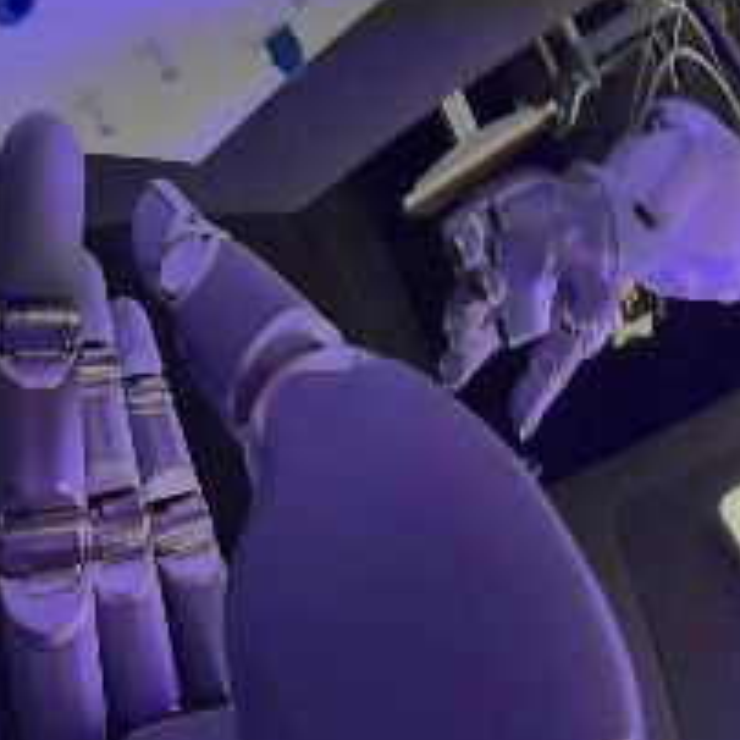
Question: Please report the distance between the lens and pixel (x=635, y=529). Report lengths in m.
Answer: It's roughly 2.418 metres from the lens.

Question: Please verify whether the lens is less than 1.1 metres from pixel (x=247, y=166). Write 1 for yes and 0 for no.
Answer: 1

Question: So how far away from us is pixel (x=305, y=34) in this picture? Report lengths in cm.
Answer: Approximately 29.7 centimetres.

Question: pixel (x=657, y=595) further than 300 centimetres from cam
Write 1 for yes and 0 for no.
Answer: 0

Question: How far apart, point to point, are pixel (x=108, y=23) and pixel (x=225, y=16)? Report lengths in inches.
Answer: Looks like 2.8 inches.

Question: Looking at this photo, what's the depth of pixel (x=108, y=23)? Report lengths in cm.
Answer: It's about 17.5 centimetres away.

